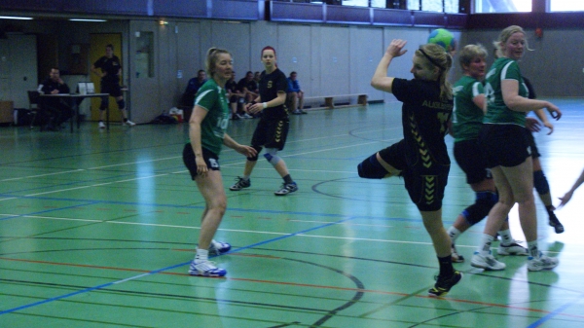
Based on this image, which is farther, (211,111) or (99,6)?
(99,6)

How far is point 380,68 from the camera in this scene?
545 cm

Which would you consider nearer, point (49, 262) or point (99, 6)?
point (49, 262)

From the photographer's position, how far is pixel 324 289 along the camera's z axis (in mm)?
5852

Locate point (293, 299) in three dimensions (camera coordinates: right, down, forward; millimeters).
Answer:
(10, 962, 5602)

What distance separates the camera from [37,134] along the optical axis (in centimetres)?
2012

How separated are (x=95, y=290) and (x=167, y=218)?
311 centimetres

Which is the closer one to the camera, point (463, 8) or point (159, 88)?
point (159, 88)

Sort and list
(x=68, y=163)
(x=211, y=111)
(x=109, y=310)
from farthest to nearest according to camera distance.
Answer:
(x=68, y=163), (x=211, y=111), (x=109, y=310)

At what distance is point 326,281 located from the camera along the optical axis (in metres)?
6.08

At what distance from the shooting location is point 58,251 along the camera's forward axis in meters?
7.25

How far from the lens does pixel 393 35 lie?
35.8 m

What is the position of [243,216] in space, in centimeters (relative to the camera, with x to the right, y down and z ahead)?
(-56, 61, 909)

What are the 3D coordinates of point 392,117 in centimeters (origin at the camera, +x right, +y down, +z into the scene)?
(340, -158, 2661)

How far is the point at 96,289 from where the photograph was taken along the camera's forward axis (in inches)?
233

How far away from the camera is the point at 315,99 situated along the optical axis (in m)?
31.2

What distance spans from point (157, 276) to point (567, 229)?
14.0 feet

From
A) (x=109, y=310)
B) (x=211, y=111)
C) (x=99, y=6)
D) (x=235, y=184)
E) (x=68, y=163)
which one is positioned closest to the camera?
(x=109, y=310)

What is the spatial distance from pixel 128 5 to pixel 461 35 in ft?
80.6

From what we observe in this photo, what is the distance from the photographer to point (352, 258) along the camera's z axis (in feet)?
22.5

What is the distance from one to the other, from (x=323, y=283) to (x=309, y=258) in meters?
0.87

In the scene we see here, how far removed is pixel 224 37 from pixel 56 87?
716cm

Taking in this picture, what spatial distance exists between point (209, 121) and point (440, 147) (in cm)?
208
